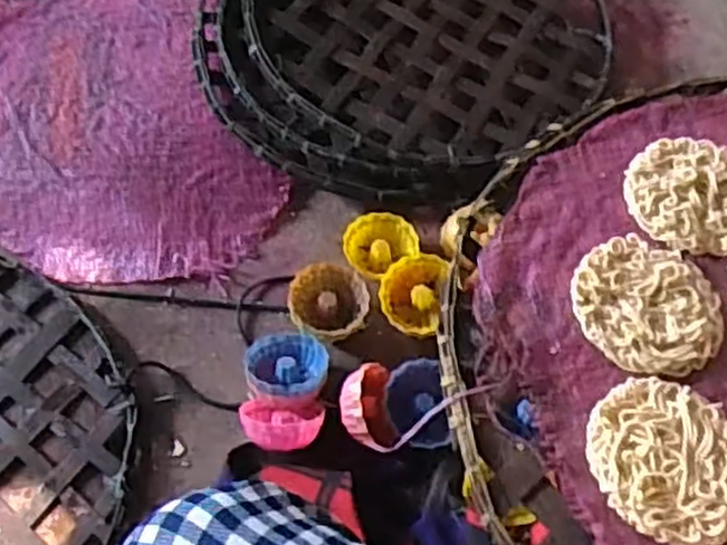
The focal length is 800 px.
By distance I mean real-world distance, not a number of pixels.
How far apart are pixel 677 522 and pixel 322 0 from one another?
1.910 ft

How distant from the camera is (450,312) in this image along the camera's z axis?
0.426 metres

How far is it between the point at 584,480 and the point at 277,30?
51.8cm

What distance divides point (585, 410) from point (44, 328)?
0.448 meters

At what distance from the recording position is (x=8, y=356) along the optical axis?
0.644 m

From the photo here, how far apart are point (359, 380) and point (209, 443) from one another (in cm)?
13.4

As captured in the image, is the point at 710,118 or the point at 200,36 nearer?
the point at 710,118

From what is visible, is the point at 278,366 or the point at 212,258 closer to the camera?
the point at 278,366

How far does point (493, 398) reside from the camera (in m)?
0.406

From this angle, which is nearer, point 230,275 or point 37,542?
point 37,542

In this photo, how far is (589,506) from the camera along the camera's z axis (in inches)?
15.11

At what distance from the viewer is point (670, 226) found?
458 millimetres

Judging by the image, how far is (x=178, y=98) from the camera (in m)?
0.732

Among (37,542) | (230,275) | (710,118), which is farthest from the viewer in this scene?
(230,275)

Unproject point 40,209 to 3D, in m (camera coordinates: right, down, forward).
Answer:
(-0.285, -0.056, 0.691)

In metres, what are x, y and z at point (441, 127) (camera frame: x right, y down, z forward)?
(0.070, -0.130, 0.721)

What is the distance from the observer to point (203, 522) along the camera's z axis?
448 mm

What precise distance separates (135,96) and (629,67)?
0.487 meters

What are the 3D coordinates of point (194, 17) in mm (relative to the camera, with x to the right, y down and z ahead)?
(-163, -247, 759)

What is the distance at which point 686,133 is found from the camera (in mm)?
501

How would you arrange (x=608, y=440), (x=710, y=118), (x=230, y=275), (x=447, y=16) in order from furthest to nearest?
(x=447, y=16)
(x=230, y=275)
(x=710, y=118)
(x=608, y=440)

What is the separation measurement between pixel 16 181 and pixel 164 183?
132mm

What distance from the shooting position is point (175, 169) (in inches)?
27.92
